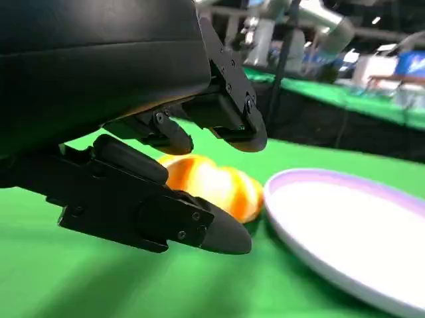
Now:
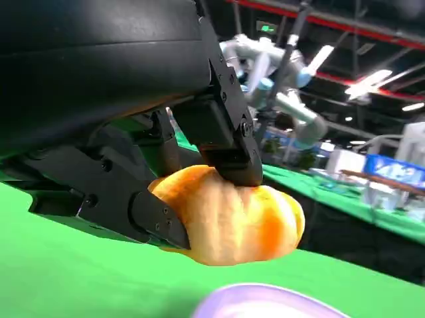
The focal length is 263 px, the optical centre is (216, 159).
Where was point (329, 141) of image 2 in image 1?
[353, 50]
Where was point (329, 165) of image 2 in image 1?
[355, 75]
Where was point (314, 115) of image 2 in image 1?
[339, 20]
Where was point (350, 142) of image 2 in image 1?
[378, 48]
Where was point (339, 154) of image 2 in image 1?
[366, 62]
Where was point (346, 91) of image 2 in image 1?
out of view
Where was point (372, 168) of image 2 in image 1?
[405, 68]
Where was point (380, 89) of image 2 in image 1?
out of view
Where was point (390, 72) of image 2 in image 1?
out of view
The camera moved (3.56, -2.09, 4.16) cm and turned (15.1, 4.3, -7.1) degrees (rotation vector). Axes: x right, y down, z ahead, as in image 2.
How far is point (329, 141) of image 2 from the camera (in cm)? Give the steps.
Same point in image 1: (353, 50)
Lens distortion: small
Without the rotation = (353, 50) rotated by (-15.1, -4.3, 7.1) degrees = (329, 142)
Disparity in y = 142 - 141 = 1 px, too small to triangulate
Depth by eye: about 531.7 cm
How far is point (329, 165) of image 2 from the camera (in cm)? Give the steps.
Same point in image 1: (355, 75)
Lens distortion: small
Without the rotation = (355, 75) rotated by (-15.1, -4.3, 7.1) degrees = (330, 164)
Disparity in x = 330 - 329 = 1 px, too small to triangulate
Depth by eye: about 206.8 cm
